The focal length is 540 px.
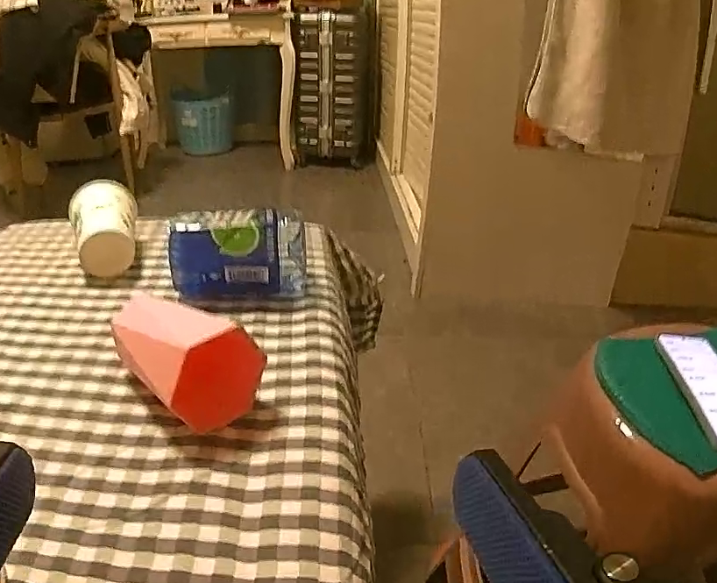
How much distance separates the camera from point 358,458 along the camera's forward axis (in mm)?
328

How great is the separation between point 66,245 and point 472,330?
3.464ft

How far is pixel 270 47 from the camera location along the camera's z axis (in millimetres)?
2374

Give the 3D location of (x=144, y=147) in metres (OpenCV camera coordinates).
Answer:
(-0.923, -0.643, 2.189)

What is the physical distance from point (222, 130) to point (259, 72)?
1.124ft

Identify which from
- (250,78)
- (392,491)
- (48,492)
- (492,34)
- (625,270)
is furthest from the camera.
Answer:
(250,78)

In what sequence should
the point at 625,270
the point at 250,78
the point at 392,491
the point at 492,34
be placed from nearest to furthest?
the point at 392,491 < the point at 492,34 < the point at 625,270 < the point at 250,78

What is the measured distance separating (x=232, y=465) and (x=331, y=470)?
0.182 ft

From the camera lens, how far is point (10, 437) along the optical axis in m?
0.28

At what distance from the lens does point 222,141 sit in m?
2.51

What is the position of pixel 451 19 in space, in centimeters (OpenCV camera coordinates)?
(23.5, -60.4, 110.3)

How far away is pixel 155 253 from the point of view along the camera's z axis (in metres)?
0.51

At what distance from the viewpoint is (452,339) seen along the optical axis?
1.33 metres

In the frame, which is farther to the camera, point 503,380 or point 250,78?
point 250,78

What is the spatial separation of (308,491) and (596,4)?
1.22m

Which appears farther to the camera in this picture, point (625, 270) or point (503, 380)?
point (625, 270)

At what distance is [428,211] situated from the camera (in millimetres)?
1346

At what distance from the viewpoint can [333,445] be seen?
30.6cm

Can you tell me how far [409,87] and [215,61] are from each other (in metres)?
1.14

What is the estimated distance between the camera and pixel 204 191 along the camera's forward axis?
2.08 metres

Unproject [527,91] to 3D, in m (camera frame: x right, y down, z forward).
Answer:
(0.420, -0.468, 1.193)

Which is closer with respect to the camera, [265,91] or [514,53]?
[514,53]

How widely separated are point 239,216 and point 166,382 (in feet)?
0.63
